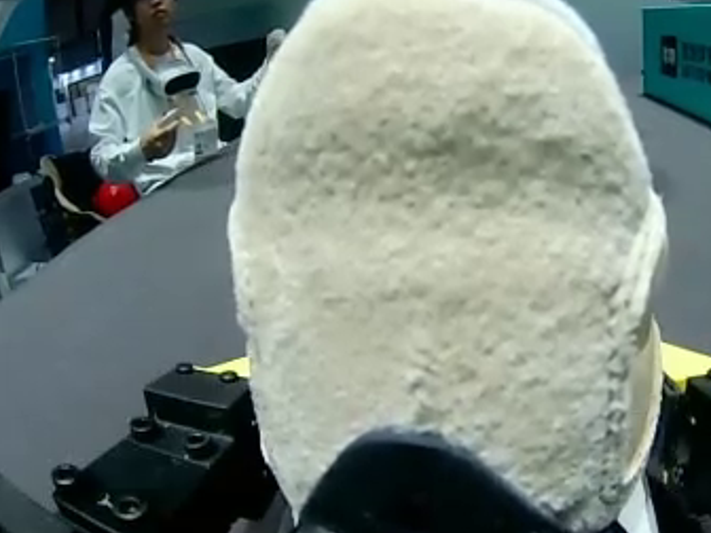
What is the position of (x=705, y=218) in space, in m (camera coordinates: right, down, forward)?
(0.204, -0.021, 0.205)

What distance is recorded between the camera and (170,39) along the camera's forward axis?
4.178ft

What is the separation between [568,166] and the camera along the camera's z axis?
5.2 cm

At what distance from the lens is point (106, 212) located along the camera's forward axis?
5.016ft

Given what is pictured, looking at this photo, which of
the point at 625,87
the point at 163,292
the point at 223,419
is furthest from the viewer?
the point at 625,87

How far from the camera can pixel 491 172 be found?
5.3 cm

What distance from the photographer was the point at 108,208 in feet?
4.988

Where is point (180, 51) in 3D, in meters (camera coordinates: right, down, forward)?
(-0.629, -0.669, 1.312)

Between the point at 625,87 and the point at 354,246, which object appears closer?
the point at 354,246

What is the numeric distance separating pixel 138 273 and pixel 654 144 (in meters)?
0.439

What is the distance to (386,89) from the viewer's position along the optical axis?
55 mm

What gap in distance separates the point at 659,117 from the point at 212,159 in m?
0.549

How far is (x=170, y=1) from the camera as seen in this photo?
1116mm

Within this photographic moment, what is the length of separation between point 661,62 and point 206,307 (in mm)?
615

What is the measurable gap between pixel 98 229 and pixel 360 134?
394 millimetres

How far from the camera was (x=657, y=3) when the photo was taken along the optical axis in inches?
69.36

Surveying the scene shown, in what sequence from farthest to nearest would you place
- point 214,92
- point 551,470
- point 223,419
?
point 214,92
point 223,419
point 551,470

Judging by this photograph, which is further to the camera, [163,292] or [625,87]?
[625,87]

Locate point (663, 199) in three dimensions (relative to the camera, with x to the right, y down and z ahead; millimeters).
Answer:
(199, -38, 240)

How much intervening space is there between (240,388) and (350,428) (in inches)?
1.58

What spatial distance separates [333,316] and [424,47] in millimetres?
38

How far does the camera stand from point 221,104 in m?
1.435
